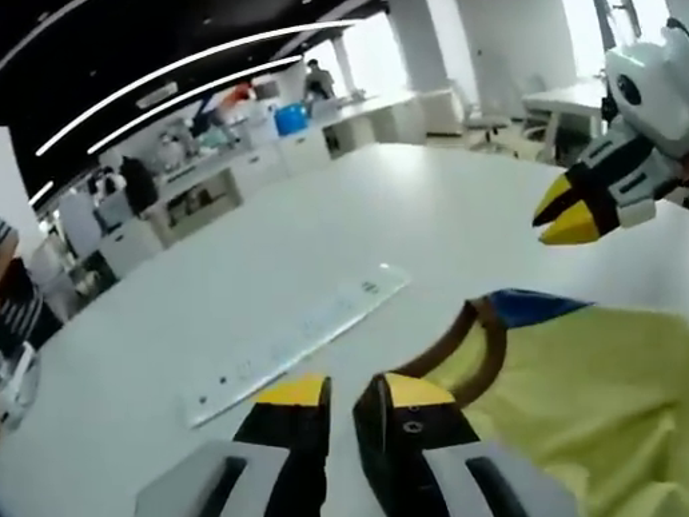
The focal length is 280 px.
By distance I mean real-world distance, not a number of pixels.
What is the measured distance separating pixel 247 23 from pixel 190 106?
228.0 centimetres

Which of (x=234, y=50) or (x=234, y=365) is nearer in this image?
(x=234, y=365)

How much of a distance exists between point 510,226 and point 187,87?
6435 millimetres

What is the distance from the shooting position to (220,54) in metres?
3.998

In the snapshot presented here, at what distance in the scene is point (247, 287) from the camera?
0.403m

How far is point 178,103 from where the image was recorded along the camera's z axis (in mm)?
4442

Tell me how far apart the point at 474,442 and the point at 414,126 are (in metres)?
2.973

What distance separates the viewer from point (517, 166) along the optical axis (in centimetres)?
49.8

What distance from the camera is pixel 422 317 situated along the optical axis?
0.269 metres

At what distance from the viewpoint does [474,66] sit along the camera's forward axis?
3344mm

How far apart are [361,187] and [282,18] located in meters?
4.895

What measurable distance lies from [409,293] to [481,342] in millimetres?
103

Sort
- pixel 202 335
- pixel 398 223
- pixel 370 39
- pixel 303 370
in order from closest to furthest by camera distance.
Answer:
pixel 303 370 < pixel 202 335 < pixel 398 223 < pixel 370 39

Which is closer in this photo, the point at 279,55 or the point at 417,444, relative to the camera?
the point at 417,444

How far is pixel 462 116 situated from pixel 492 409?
10.763 ft

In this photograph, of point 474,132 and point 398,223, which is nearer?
point 398,223

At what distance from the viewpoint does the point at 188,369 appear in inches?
11.49

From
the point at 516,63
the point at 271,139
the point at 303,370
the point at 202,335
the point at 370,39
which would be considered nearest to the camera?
the point at 303,370

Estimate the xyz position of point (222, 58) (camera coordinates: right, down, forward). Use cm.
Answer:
(-246.3, -395.8, 421.0)

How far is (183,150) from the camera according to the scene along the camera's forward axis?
4668 mm

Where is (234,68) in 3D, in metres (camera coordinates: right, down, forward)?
(-2.412, -4.073, 4.786)

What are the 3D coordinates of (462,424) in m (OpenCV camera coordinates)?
(0.036, 0.051, 0.071)

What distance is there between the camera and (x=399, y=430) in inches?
2.78
